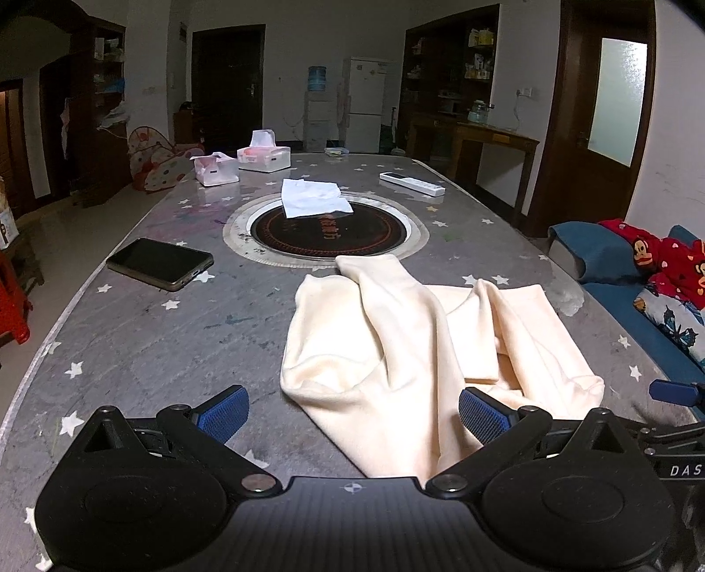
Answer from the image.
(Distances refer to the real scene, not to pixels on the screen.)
Between the spot at pixel (x=151, y=385) and the spot at pixel (x=510, y=283), what's the distance?
=> Approx. 407 millimeters
Between the spot at pixel (x=510, y=283) and the spot at pixel (x=287, y=122), which is at greater depth?
=> The spot at pixel (x=287, y=122)
distance camera the spot at pixel (x=153, y=100)
=> Approx. 2750 millimeters
